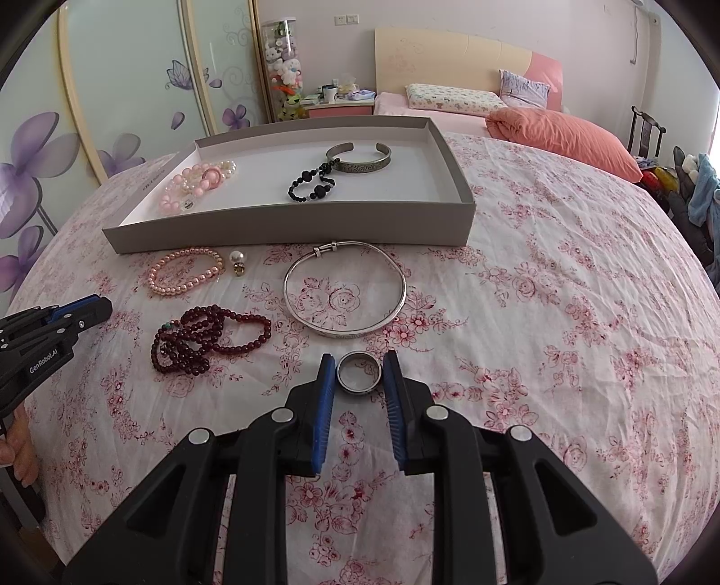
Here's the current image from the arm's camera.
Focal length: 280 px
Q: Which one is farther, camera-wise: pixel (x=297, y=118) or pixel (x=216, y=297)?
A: Pixel (x=297, y=118)
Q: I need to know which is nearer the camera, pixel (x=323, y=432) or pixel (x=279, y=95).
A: Pixel (x=323, y=432)
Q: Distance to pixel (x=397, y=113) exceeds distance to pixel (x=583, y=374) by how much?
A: 1216 millimetres
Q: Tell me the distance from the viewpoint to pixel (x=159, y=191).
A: 257 millimetres
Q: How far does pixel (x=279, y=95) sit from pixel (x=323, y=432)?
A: 2274 millimetres
